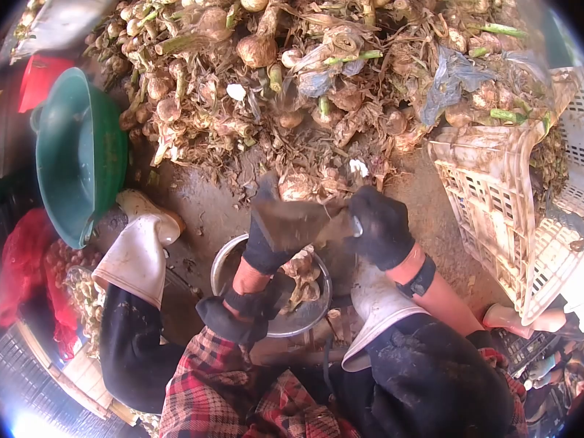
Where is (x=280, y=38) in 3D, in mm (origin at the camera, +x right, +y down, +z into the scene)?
(-15, -275, 260)

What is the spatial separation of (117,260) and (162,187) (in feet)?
0.80

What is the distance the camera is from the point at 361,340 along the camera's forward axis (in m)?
0.26

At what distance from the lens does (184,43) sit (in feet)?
0.69

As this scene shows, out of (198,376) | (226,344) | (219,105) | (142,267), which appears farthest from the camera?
(142,267)

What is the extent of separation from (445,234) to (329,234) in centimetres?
42.7

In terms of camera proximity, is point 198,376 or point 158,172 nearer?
point 198,376

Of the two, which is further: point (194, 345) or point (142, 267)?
point (142, 267)

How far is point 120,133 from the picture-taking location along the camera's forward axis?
43.1 cm

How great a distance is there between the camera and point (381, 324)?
25.1 centimetres

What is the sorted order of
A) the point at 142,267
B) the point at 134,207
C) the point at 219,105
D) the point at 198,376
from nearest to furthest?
1. the point at 198,376
2. the point at 219,105
3. the point at 142,267
4. the point at 134,207

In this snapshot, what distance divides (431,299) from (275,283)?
0.21 m

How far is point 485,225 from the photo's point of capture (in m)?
0.32

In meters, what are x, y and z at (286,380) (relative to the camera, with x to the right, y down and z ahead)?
(-0.007, 0.270, 0.305)

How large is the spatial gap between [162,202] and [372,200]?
0.54 metres

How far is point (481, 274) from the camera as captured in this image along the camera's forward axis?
0.49m

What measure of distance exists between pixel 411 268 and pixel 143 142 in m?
0.63

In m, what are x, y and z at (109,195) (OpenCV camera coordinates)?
(-0.497, -0.070, 0.462)

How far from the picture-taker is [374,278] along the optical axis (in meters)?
0.41

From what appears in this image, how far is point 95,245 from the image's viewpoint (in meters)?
0.66

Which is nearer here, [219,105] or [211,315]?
[211,315]

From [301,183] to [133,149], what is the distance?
1.709ft

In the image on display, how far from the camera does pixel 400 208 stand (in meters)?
0.25
